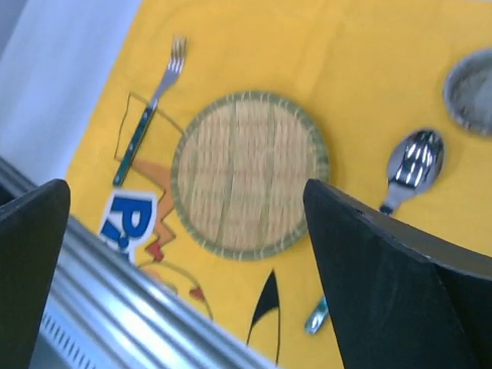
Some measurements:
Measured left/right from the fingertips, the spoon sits 19 centimeters right.
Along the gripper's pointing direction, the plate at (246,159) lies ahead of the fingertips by 18 centimeters.
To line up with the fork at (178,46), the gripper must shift left.
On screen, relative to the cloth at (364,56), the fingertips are lower.
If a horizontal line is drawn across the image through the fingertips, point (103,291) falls below it.
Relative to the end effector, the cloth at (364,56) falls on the right.
